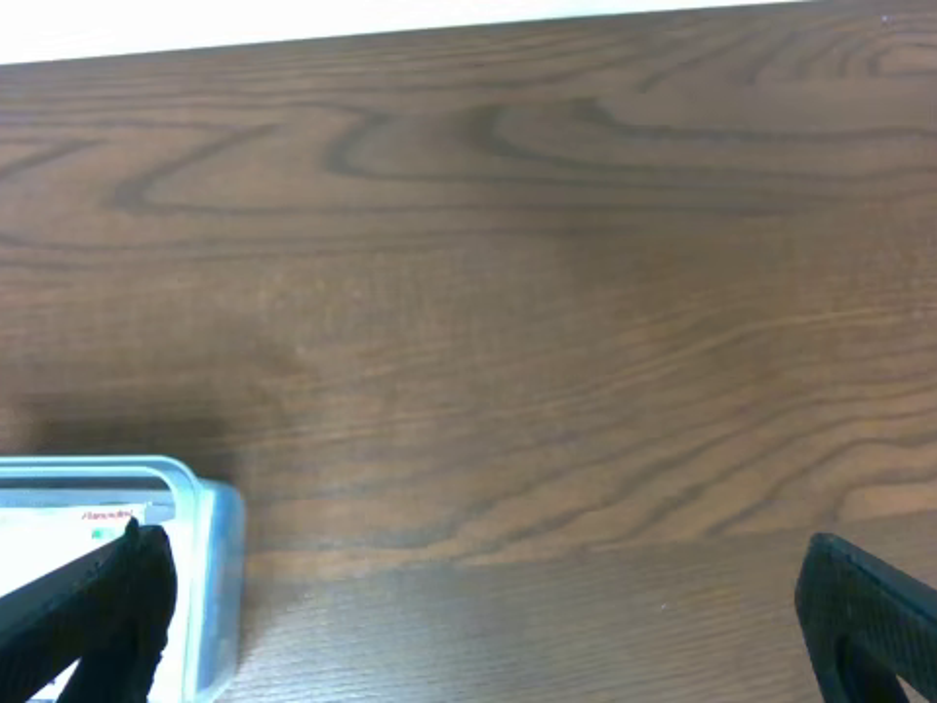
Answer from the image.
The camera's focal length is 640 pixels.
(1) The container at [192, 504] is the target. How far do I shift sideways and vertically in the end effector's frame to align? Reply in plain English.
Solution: The gripper should go 5.7 inches left and 5.1 inches down.
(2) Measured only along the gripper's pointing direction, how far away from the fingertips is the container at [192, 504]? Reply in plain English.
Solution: Around 7.1 inches to go.
